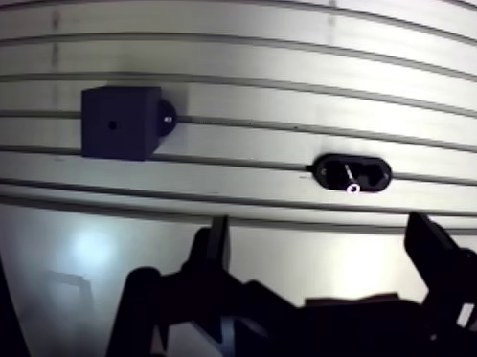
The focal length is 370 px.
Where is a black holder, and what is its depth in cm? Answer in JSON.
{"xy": [379, 176], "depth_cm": 43.5}
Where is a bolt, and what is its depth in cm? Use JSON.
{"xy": [349, 177], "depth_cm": 43.3}
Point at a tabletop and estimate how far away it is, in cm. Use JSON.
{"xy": [262, 55], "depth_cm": 41.5}
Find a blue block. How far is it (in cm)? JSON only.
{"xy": [119, 122], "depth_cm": 36.5}
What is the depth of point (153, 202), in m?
0.47
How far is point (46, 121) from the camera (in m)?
0.43
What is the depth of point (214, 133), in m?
0.44
